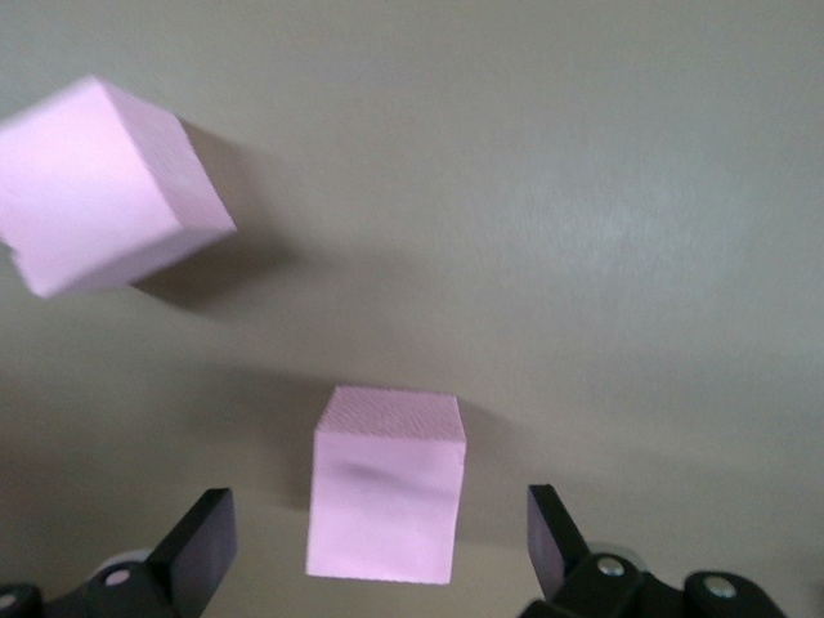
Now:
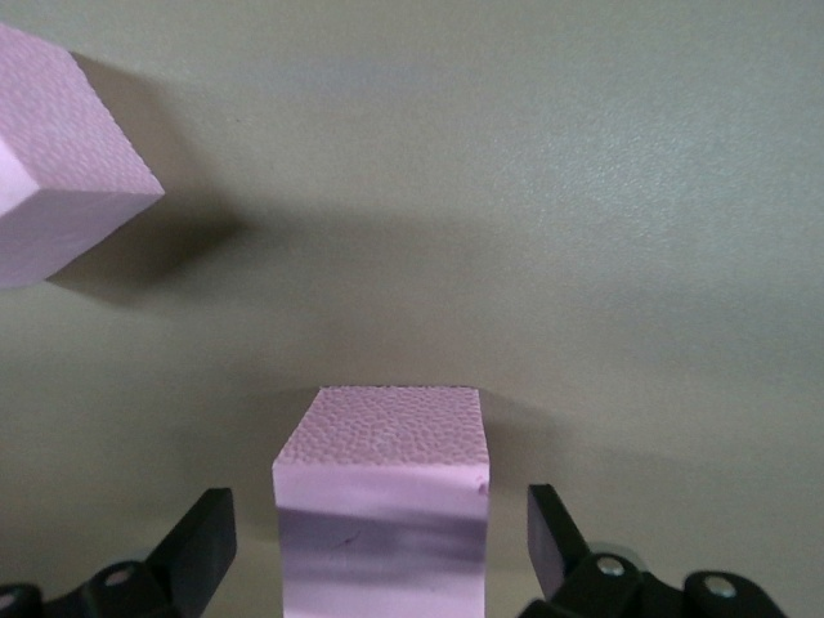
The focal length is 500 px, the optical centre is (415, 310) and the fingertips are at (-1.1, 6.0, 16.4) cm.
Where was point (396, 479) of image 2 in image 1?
[402, 448]
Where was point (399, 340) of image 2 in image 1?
[401, 355]
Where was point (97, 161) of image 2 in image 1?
[200, 204]
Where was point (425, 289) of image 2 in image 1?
[423, 318]
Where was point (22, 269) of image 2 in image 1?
[122, 276]
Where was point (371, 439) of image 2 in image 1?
[382, 421]
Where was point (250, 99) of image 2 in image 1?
[310, 169]
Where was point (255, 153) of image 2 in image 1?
[309, 208]
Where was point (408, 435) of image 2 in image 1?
[408, 421]
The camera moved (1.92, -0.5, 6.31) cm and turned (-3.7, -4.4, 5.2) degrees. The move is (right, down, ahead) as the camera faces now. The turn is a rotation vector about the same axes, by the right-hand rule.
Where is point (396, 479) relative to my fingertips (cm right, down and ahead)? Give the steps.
Match in image 1: (402, 448)
Lens distortion: small
Without the rotation = (402, 448) rotated by (3.7, 4.4, -5.2) degrees = (451, 413)
Disparity in y = 413 - 479 = -66 px
Pixels from centre = 413 - 310 = 103 px
Depth = (focal length * move down - pixels from centre * move ahead) / disparity = (500 * (-0.5) - 103 * 6.31) / (-66) = (-250 - 649.93) / (-66) = -899.93 / (-66) = 13.6 cm
Right of the camera = (x - centre x) * depth / focal length = (396 - 415) * 13.6 / 500 = -0.5 cm
Down from the camera = (y - centre y) * depth / focal length = (479 - 310) * 13.6 / 500 = 4.6 cm
Offset = (right, down, depth) - fingertips = (-0.5, 4.6, 13.6) - (-1.1, 6.0, 16.4) = (0.6, -1.4, -2.8) cm
Between the fingers? maybe
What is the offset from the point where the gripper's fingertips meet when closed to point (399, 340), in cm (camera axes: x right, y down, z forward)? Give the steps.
Match in image 1: (401, 355)
Lens distortion: small
Without the rotation = (401, 355) rotated by (3.7, 4.4, -5.2) degrees = (442, 322)
Disparity in x = 442 - 399 = 43 px
Pixels from centre = 442 - 415 = 27 px
Depth = (focal length * move right - pixels from centre * move ahead) / disparity = (500 * 1.92 - 27 * 6.31) / 43 = (960 - 170.37) / 43 = 789.63 / 43 = 18.4 cm
Right of the camera = (x - centre x) * depth / focal length = (399 - 415) * 18.4 / 500 = -0.6 cm
Down from the camera = (y - centre y) * depth / focal length = (340 - 310) * 18.4 / 500 = 1.1 cm
Offset = (right, down, depth) - fingertips = (-0.6, 1.1, 18.4) - (-1.1, 6.0, 16.4) = (0.5, -4.9, 2.0) cm
Between the fingers? no
